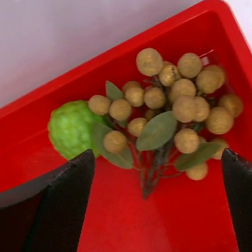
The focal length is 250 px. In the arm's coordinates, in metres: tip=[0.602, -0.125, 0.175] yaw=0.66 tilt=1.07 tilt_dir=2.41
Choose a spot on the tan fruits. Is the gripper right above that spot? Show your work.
Tan fruits: pixel (185, 107)
Going straight down, the gripper lands at: (186, 155)
Gap right in the image ≈ 0.005 m
Gap up in the image ≈ 0.041 m
Image right, in the arm's axes = (cos(yaw), sin(yaw)) = (cos(0.66), sin(0.66)) = (0.790, 0.613)
Image up, in the arm's axes = (-sin(yaw), cos(yaw)) = (-0.613, 0.790)
Move = gap right × image right + gap up × image up = 0.005 × (0.790, 0.613) + 0.041 × (-0.613, 0.790) = (-0.021, 0.035) m
New position = tip + move = (0.602, -0.125) + (-0.021, 0.035) = (0.581, -0.090) m
Distance to move = √((-0.021)² + 0.035²) = 0.041 m
Lined up (within 0.02 m)? 0.041 ≥ 0.02, so no
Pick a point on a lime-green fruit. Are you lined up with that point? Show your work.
Lime-green fruit: pixel (71, 130)
Going straight down, the gripper lands at: (186, 155)
Gap right in the image ≈ -0.124 m
Gap up in the image ≈ 0.028 m
Image right, in the arm's axes = (cos(yaw), sin(yaw)) = (cos(0.66), sin(0.66)) = (0.790, 0.613)
Image up, in the arm's axes = (-sin(yaw), cos(yaw)) = (-0.613, 0.790)
Move = gap right × image right + gap up × image up = -0.124 × (0.790, 0.613) + 0.028 × (-0.613, 0.790) = (-0.115, -0.054) m
New position = tip + move = (0.602, -0.125) + (-0.115, -0.054) = (0.487, -0.179) m
Distance to move = √((-0.115)² + (-0.054)²) = 0.127 m
Lined up (within 0.02 m)? 0.127 ≥ 0.02, so no
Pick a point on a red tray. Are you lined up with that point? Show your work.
Red tray: pixel (165, 238)
Going straight down, the gripper lands at: (186, 155)
Gap right in the image ≈ -0.039 m
Gap up in the image ≈ -0.095 m
Image right, in the arm's axes = (cos(yaw), sin(yaw)) = (cos(0.66), sin(0.66)) = (0.790, 0.613)
Image up, in the arm's axes = (-sin(yaw), cos(yaw)) = (-0.613, 0.790)
Move = gap right × image right + gap up × image up = -0.039 × (0.790, 0.613) + (-0.095) × (-0.613, 0.790) = (0.027, -0.099) m
New position = tip + move = (0.602, -0.125) + (0.027, -0.099) = (0.629, -0.224) m
Distance to move = √(0.027² + (-0.099)²) = 0.103 m
Lined up (within 0.02 m)? 0.103 ≥ 0.02, so no
